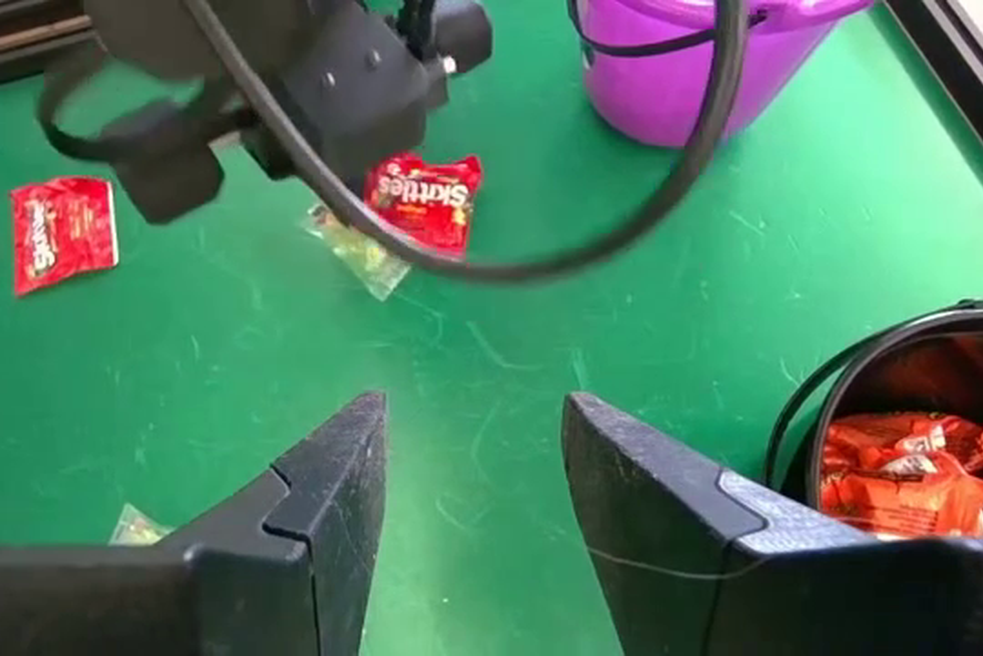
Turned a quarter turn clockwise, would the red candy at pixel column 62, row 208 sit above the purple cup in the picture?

yes

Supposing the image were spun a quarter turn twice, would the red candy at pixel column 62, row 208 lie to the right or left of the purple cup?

right

